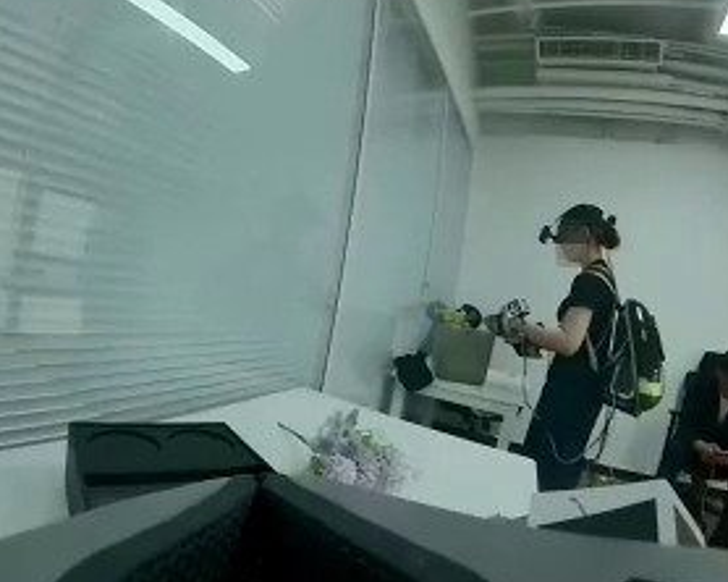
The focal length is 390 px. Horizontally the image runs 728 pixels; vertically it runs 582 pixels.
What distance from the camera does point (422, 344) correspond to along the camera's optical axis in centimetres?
232.9

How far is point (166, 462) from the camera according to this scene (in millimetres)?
331

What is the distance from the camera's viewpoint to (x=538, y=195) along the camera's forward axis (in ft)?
10.10

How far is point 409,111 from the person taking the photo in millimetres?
1577

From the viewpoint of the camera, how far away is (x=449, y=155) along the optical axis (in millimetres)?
2321

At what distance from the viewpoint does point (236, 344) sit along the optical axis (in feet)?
2.55

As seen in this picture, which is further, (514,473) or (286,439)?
(514,473)

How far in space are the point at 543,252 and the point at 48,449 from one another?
3.22 metres

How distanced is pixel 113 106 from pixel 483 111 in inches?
125.63

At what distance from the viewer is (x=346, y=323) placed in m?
1.27

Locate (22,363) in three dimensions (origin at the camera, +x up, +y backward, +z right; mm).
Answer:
(-94, -365, -416)

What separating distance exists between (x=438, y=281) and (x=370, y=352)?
1067 mm

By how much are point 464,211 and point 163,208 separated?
8.952ft

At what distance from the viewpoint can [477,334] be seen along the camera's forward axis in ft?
5.81

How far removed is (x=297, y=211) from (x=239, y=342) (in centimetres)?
33.8

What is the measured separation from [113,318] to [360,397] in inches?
45.06

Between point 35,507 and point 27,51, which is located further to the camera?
point 27,51

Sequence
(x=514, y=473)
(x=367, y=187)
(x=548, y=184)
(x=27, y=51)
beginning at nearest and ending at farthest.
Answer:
(x=27, y=51), (x=514, y=473), (x=367, y=187), (x=548, y=184)

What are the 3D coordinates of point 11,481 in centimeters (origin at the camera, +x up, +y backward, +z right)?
(-21.2, -28.6, -36.0)

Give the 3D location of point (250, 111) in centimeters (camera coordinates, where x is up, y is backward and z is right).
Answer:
(35.3, -70.6, -20.7)

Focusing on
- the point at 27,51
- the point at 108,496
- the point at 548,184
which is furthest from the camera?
the point at 548,184

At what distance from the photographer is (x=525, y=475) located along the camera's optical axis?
0.74 m
